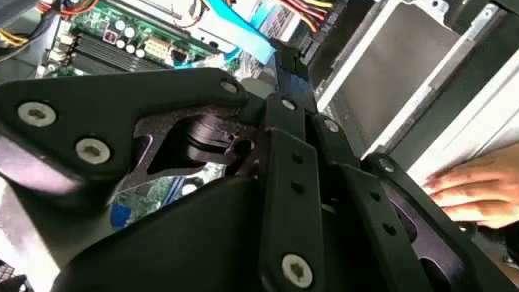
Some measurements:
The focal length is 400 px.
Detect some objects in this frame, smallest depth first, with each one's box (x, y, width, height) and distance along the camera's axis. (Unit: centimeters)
- green circuit board: [73, 1, 144, 60], 34.5 cm
- green circuit board: [115, 177, 58, 44], 45.3 cm

